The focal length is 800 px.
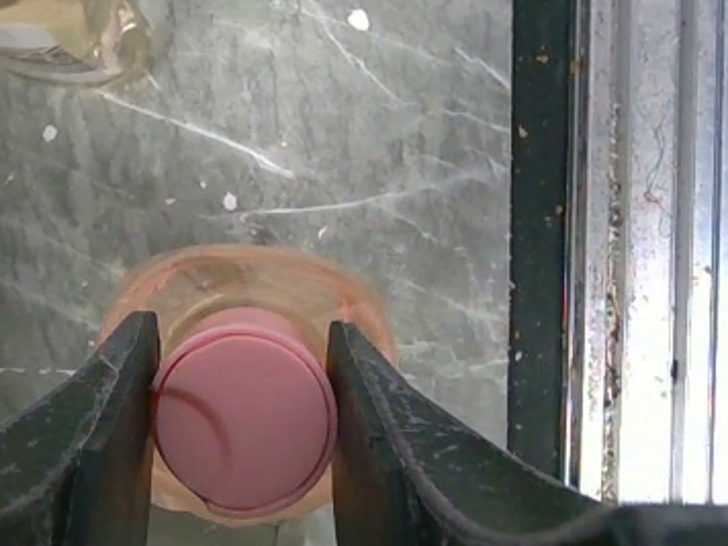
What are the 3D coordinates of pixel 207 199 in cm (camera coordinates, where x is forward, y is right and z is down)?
(38.1, -7.6, -3.6)

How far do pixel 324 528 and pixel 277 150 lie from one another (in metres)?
0.184

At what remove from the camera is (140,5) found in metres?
0.373

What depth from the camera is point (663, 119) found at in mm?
395

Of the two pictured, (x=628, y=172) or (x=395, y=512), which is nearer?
(x=395, y=512)

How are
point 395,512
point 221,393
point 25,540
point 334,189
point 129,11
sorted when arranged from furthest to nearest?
1. point 334,189
2. point 129,11
3. point 221,393
4. point 395,512
5. point 25,540

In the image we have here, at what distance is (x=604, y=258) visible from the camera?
15.66 inches

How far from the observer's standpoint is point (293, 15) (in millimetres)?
379

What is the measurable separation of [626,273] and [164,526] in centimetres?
24.4

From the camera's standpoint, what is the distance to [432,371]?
393mm

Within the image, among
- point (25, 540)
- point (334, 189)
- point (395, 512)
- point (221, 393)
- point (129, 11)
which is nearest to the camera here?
point (25, 540)

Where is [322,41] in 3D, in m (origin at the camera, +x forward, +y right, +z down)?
(0.381, -0.020, -0.111)

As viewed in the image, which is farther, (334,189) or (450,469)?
(334,189)

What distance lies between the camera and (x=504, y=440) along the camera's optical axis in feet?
1.300

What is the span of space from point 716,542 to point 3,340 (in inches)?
15.37

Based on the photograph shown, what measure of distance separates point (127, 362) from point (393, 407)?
0.040 meters

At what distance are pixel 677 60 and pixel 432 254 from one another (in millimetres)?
148

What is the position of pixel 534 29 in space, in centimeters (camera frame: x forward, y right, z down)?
(40.6, 8.4, -12.1)

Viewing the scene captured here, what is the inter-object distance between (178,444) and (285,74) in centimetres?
28.4

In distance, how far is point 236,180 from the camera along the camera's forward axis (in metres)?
0.381

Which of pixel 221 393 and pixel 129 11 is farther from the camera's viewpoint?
pixel 129 11

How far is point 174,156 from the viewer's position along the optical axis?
0.378 m

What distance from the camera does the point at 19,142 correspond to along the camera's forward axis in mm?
372
